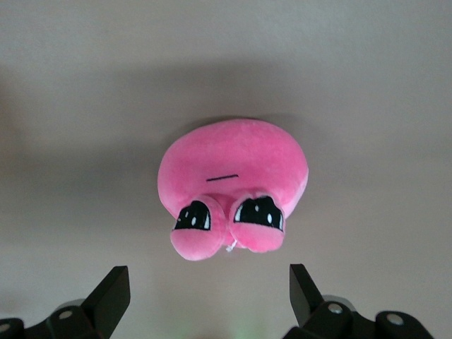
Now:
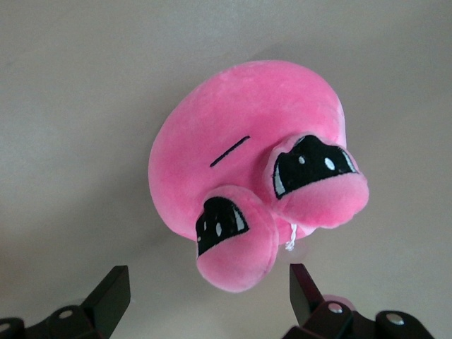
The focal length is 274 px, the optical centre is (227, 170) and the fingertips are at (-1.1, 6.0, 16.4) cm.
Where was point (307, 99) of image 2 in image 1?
[284, 170]
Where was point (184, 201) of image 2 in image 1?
[180, 191]
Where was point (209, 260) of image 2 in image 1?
[179, 235]
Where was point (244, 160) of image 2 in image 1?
[228, 188]
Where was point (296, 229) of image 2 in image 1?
[236, 242]
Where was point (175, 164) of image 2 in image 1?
[186, 167]
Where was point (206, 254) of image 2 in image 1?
[179, 231]
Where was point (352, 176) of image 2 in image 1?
[276, 231]
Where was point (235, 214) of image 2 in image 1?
[206, 218]
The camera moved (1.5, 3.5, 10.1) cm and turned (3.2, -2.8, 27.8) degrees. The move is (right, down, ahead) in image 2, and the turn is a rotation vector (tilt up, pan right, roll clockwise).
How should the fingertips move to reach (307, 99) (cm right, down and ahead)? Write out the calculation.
In image 1: (284, 170)
Lens distortion: small
With the camera's turn undone = (284, 170) rotated by (-3.2, 2.8, -27.8) degrees = (295, 155)
Parallax in y = 155 - 99 = 56 px
Pixels from centre = 155 - 170 = -15 px
Depth = (focal length * move down - pixels from centre * move ahead) / parallax = (274 * 3.5 - (-15) * 10.1) / 56 = (959 - (-151.5)) / 56 = 1110.5 / 56 = 19.8 cm
Right of the camera = (x - centre x) * depth / focal length = (307 - 227) * 19.8 / 274 = 5.8 cm
Down from the camera = (y - centre y) * depth / focal length = (99 - 170) * 19.8 / 274 = -5.1 cm
Offset = (right, down, depth) - fingertips = (5.8, -5.1, 19.8) - (-1.1, 6.0, 16.4) = (6.9, -11.1, 3.4) cm
Between the fingers? no
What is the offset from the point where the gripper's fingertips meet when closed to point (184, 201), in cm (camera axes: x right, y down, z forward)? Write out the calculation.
In image 1: (180, 191)
Lens distortion: small
With the camera's turn undone = (180, 191) rotated by (-3.2, 2.8, -27.8) degrees = (212, 222)
Parallax in x = 212 - 184 = 28 px
Pixels from centre = 212 - 227 = -15 px
Depth = (focal length * move right - pixels from centre * move ahead) / parallax = (274 * 1.5 - (-15) * 10.1) / 28 = (411 - (-151.5)) / 28 = 562.5 / 28 = 20.1 cm
Right of the camera = (x - centre x) * depth / focal length = (184 - 227) * 20.1 / 274 = -3.2 cm
Down from the camera = (y - centre y) * depth / focal length = (201 - 170) * 20.1 / 274 = 2.3 cm
Offset = (right, down, depth) - fingertips = (-3.2, 2.3, 20.1) - (-1.1, 6.0, 16.4) = (-2.1, -3.7, 3.7) cm
Between the fingers? no
